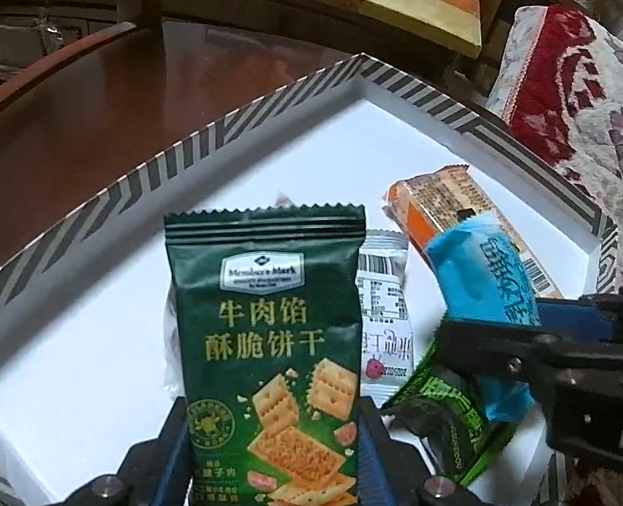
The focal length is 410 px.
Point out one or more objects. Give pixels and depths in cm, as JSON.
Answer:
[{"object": "green cracker pack", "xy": [270, 363], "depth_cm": 9.9}]

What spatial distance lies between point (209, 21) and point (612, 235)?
0.627 meters

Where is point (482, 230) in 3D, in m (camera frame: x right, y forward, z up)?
(0.064, 0.145, 0.010)

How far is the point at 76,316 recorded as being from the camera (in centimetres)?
15.7

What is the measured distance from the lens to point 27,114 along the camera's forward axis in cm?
24.4

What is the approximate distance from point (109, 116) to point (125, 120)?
0.014 m

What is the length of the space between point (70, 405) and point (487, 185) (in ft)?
0.927

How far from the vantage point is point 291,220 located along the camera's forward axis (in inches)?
4.11

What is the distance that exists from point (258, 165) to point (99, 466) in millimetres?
178

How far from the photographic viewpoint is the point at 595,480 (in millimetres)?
168

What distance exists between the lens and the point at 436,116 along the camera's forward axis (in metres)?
0.279

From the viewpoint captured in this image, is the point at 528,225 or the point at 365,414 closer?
the point at 365,414

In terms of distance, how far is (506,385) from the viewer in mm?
127

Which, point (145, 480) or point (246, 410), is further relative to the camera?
point (246, 410)

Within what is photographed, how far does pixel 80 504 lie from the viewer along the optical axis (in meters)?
0.059

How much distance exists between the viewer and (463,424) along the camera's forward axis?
13.6cm

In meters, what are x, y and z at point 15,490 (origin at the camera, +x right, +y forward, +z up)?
(-0.099, 0.094, -0.078)

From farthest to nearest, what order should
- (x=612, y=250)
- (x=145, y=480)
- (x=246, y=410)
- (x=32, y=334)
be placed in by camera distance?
(x=612, y=250), (x=32, y=334), (x=246, y=410), (x=145, y=480)
